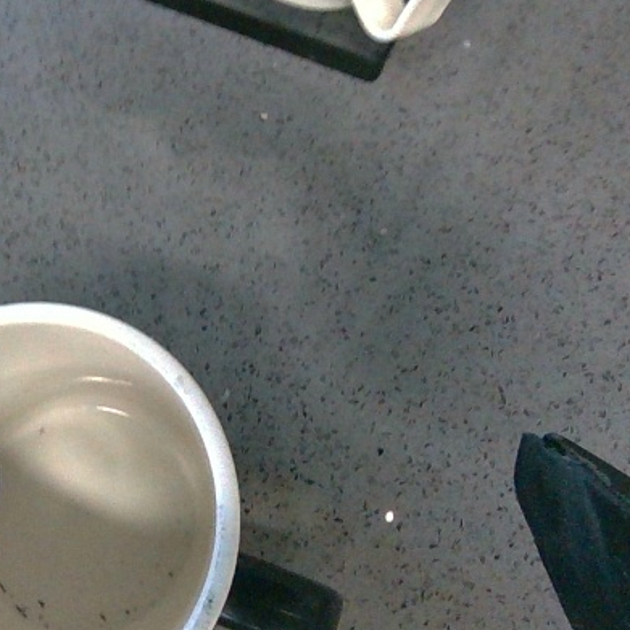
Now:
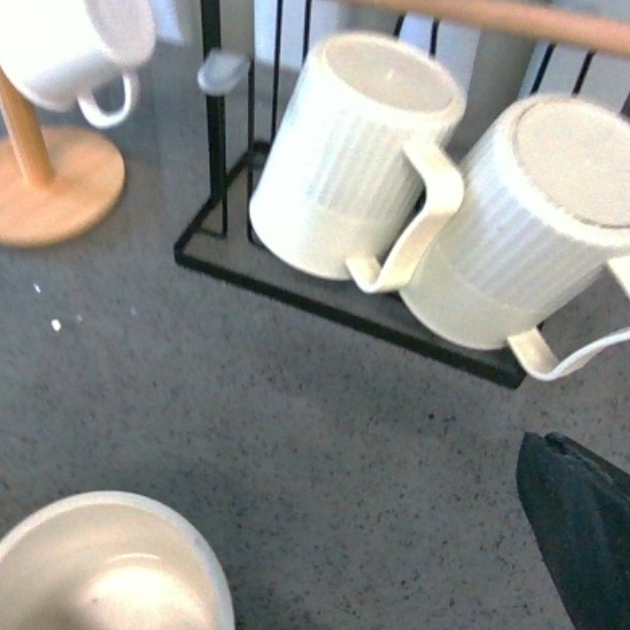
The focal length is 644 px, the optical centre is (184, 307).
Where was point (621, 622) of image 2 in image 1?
on the gripper
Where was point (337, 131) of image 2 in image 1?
out of view
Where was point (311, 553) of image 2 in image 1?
[94, 284]
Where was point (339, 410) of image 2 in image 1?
[146, 113]
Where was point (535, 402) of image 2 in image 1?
[394, 97]
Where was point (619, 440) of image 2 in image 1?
[486, 139]
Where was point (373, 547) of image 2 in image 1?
[170, 273]
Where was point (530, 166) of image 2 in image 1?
out of view
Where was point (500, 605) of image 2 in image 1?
[314, 331]
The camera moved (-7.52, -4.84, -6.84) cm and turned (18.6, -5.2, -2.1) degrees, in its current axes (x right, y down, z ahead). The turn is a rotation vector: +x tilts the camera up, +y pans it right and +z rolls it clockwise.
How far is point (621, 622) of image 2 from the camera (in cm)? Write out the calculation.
Same point in image 1: it moves with the camera, so can't triangulate
Depth ≈ 7.9 cm
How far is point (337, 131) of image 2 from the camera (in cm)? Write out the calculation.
Same point in image 1: out of view, so can't triangulate
Depth ≈ 27.7 cm
